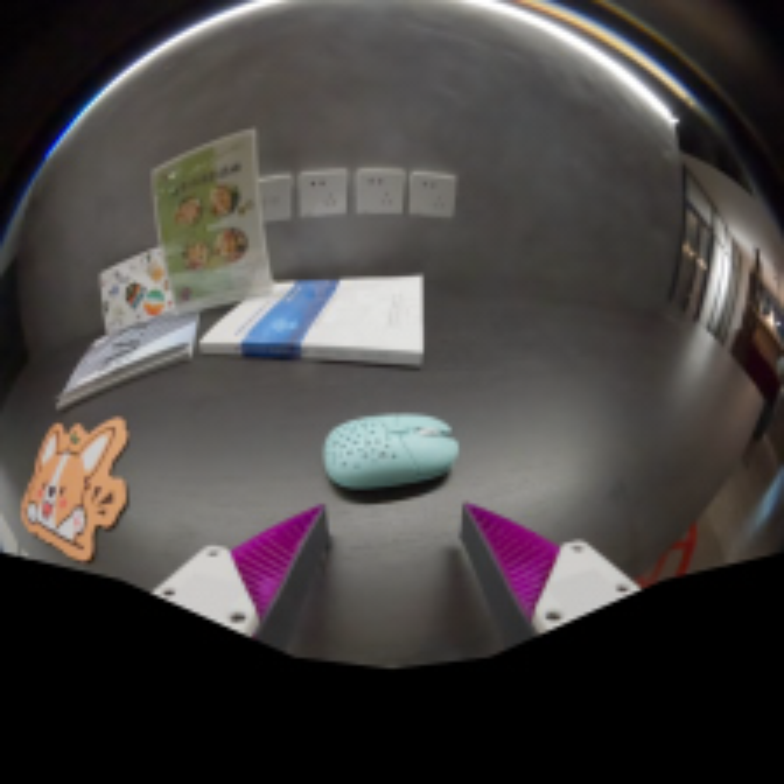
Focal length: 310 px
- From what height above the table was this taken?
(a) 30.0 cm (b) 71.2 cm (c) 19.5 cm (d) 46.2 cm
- c
